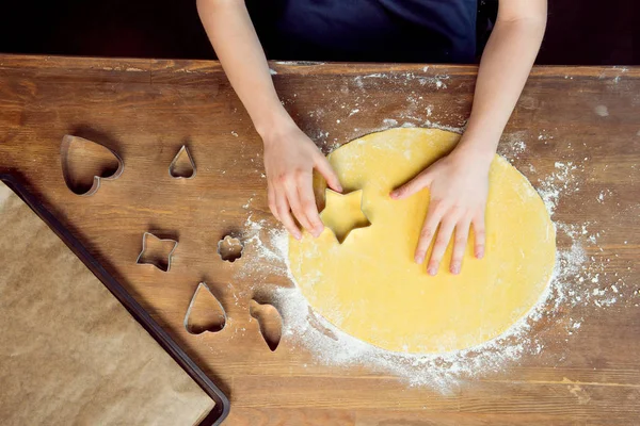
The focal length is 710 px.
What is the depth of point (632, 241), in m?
0.785
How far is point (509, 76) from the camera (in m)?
0.788
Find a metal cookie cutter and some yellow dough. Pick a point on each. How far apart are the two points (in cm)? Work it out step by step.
Metal cookie cutter: at (90, 160), depth ≈ 83.1 cm
Yellow dough: at (387, 249), depth ≈ 79.9 cm
Difference across the image ≈ 36.1 cm
Depth difference = 83.1 - 79.9 = 3.2 cm
Straight-line distance = √(difference across the image² + depth difference²) = √(36.1² + 3.2²) = 36.2 cm
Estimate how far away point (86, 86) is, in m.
0.832
